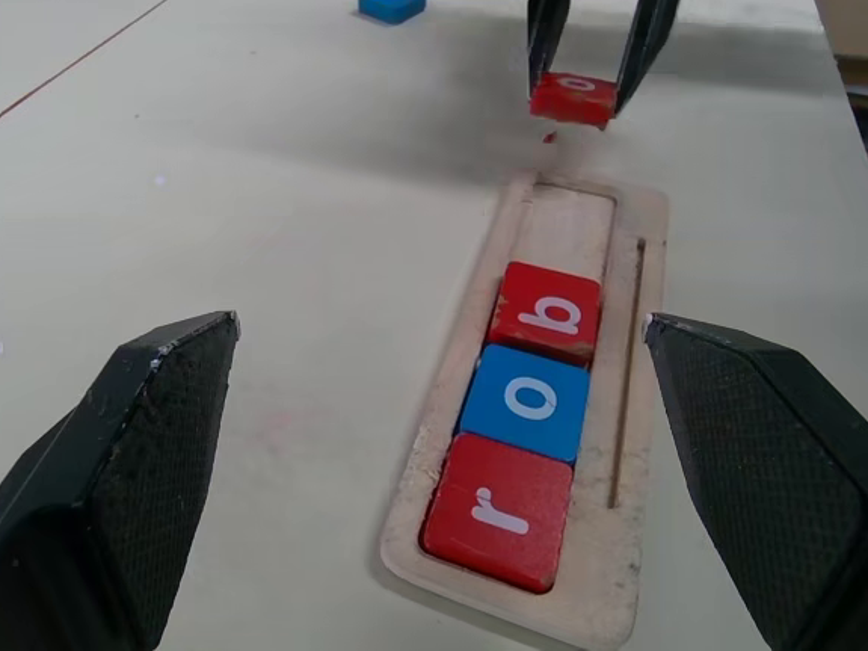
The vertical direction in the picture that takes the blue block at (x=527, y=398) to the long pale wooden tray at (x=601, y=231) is up.
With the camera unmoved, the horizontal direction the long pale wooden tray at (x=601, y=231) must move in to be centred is left.
